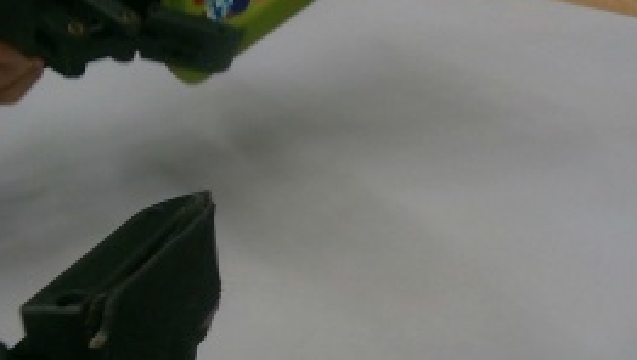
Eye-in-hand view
How much is the distance from point (100, 93) to point (305, 79) (inches)? -> 6.8 in.
Distance of point (205, 122) from camera < 30 in? Return a boolean. -> True
Depth of point (305, 79) from the viewer (inches)? -> 16.5 in.
What's the depth of point (100, 93) in this frame (inches)? -> 18.2 in.
What's the depth to point (98, 183) (inches)? -> 14.3 in.
Judging by depth only, is point (361, 139) nearer to the viewer than point (329, 351)? Return a boolean. -> False
